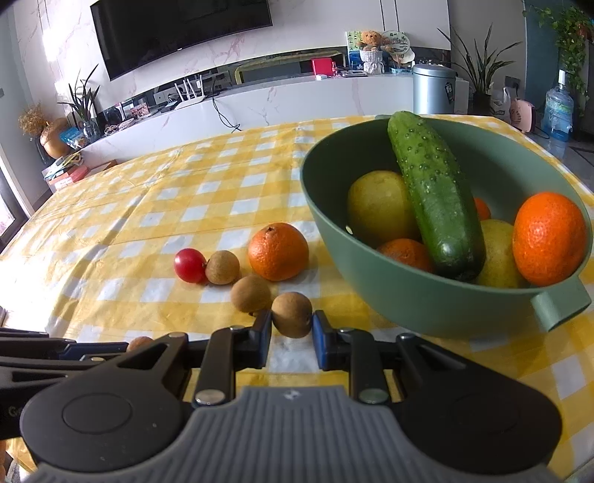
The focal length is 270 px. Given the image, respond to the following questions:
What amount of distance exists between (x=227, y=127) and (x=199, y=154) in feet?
4.294

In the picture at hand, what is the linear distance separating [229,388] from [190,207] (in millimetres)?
288

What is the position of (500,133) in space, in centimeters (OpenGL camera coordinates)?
(37.8, 21.1, -36.7)

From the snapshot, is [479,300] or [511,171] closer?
[479,300]

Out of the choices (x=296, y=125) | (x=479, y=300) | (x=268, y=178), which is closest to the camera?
(x=479, y=300)

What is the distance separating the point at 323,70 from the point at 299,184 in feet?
5.091

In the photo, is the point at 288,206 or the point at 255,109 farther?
the point at 255,109

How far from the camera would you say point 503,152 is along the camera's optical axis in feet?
0.580

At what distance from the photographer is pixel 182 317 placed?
0.197 m

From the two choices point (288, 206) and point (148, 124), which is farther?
point (148, 124)

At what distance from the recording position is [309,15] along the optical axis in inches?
50.03

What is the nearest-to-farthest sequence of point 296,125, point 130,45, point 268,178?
point 268,178
point 296,125
point 130,45

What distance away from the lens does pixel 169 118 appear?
152.1 cm

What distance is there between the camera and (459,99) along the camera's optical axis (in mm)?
1343

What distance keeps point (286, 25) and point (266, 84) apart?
0.450 metres

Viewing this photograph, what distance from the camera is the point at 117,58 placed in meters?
1.303

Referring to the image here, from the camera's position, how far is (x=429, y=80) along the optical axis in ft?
3.685

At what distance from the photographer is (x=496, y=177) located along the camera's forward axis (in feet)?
0.627

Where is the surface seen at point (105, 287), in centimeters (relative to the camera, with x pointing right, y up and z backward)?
(-19.0, -3.8, -23.6)

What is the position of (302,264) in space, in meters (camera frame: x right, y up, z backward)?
(0.007, -0.010, -0.200)

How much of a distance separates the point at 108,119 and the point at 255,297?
2440mm

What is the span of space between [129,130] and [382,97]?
167.8 centimetres

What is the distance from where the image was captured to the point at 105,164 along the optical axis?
169.2 centimetres
